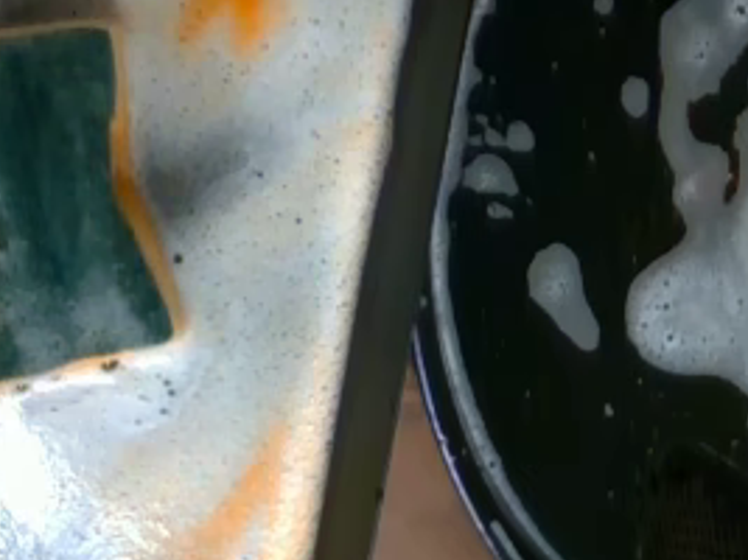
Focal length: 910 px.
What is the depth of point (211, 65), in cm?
26.9
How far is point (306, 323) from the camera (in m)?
0.277
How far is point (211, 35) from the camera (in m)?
0.269
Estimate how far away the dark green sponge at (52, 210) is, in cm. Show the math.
Physical size: about 8.7 cm
Edges: (13, 30), (84, 358)
Apparent size = sqrt((84 - 13)^2 + (358 - 30)^2) = 336 px
Distance from the camera = focal length * physical size / apparent size = 910 * 8.7 / 336 = 23.6 cm
